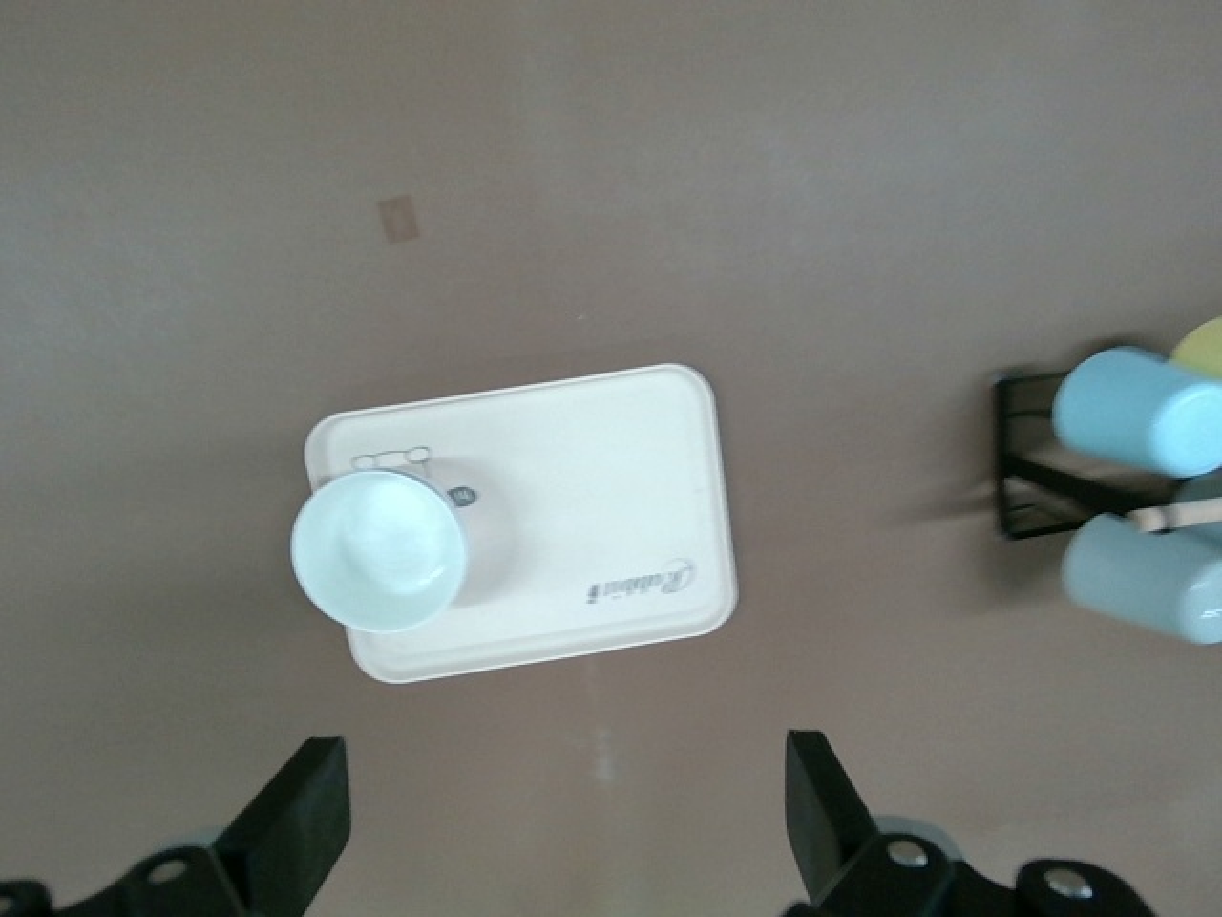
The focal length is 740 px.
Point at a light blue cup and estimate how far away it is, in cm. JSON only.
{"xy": [1138, 405], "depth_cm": 44.8}
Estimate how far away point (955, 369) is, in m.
0.573
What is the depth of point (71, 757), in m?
0.592
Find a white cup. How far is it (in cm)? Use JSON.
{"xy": [377, 551], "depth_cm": 55.6}
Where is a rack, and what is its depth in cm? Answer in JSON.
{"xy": [1020, 457], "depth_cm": 55.8}
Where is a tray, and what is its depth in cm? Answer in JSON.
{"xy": [611, 480], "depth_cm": 57.2}
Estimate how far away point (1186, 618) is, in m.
0.439
